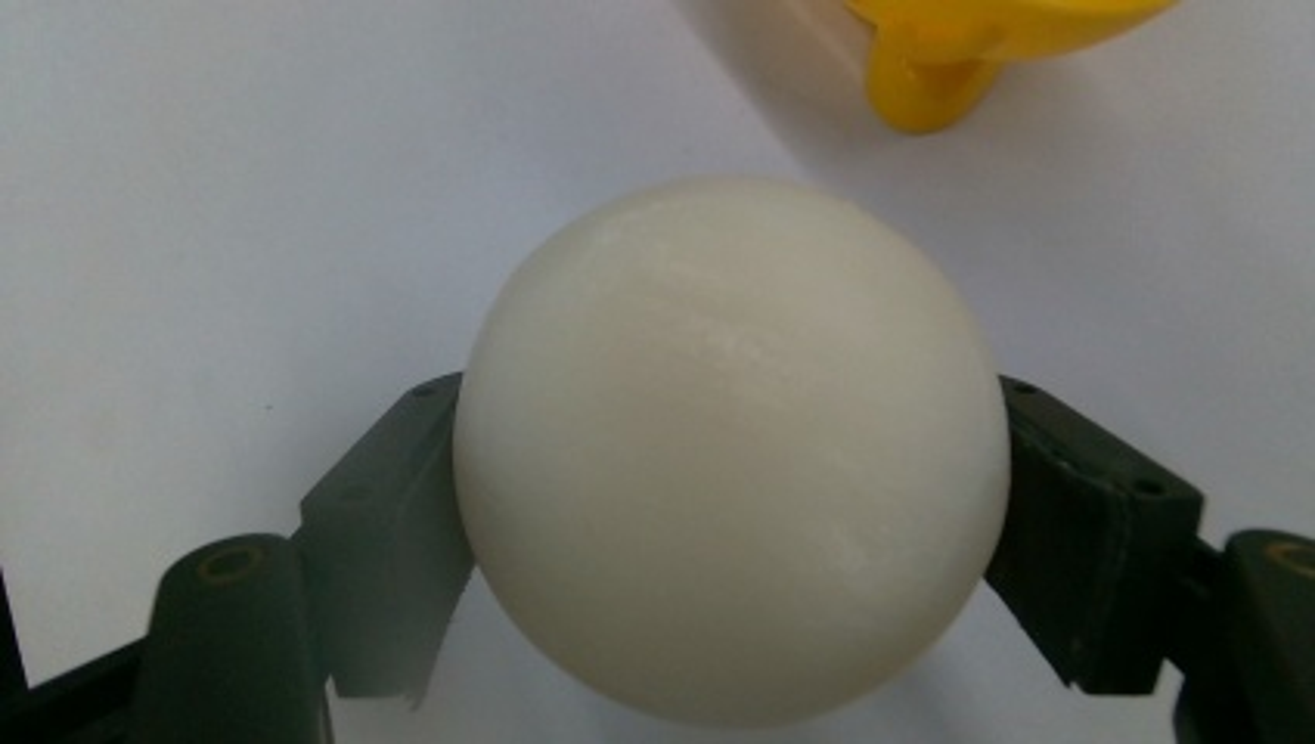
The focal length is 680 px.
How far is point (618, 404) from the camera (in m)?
0.069
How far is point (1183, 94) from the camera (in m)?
0.168
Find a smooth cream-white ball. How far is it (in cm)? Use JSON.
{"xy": [733, 438], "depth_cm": 6.7}
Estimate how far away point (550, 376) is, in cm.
7.1
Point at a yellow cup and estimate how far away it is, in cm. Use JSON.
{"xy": [947, 41], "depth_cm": 13.8}
